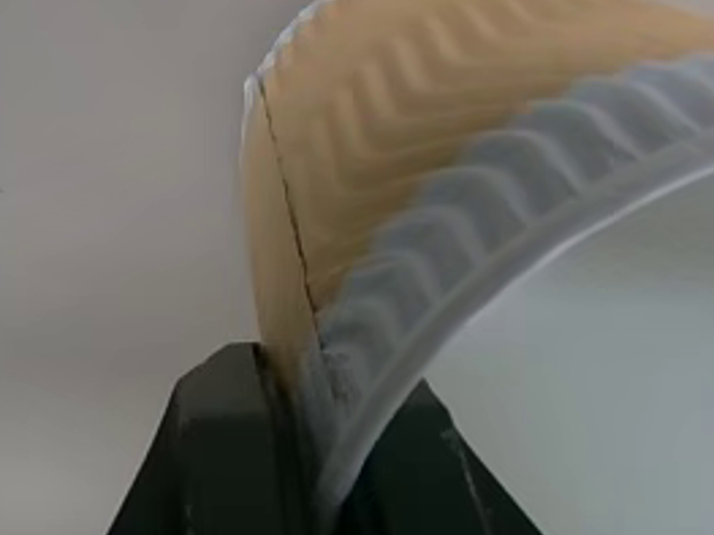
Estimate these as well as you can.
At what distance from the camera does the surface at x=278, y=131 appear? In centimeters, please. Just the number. 12.1
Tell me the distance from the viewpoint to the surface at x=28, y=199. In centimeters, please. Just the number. 16.9
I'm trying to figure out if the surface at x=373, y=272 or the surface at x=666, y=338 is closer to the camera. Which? surface at x=373, y=272
